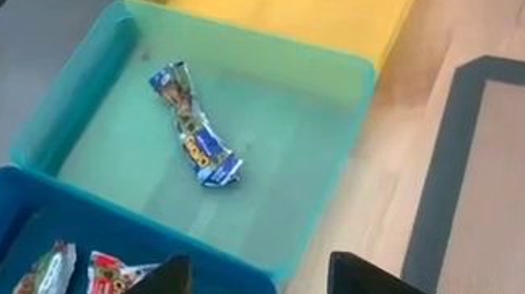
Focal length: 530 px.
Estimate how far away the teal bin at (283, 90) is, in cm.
46.8
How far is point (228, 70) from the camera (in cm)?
49.6
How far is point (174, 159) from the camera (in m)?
0.474
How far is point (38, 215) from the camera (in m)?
0.473
